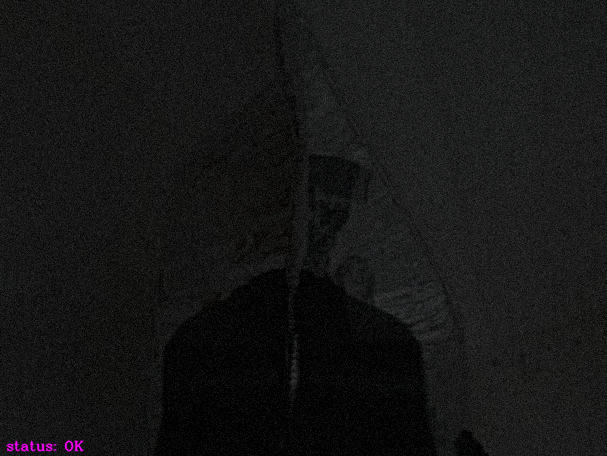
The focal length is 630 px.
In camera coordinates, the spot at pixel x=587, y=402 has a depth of 0.736 m.
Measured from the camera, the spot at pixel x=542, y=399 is 0.751 m away.
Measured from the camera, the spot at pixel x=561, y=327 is 0.787 m away.
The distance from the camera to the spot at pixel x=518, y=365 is 0.781 m.
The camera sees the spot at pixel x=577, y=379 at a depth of 0.752 m.
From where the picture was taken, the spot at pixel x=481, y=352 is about 0.802 m away.
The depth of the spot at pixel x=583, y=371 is 0.754 m.
